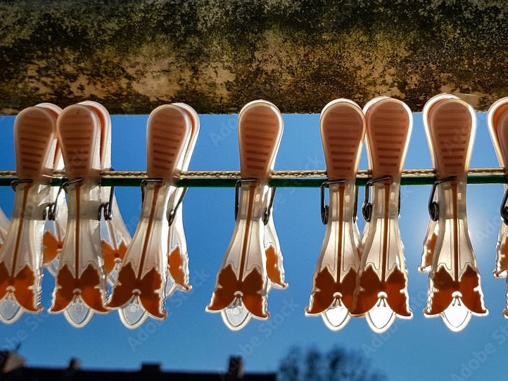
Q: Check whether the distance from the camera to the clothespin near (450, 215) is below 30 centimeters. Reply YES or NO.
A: YES
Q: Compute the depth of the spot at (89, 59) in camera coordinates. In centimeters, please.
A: 24.4 centimeters
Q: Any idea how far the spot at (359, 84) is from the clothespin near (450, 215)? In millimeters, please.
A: 88 millimeters
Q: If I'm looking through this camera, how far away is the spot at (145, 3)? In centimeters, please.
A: 24.6 centimeters
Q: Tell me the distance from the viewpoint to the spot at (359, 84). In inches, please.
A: 9.4 inches
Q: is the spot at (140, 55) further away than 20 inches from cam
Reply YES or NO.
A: NO
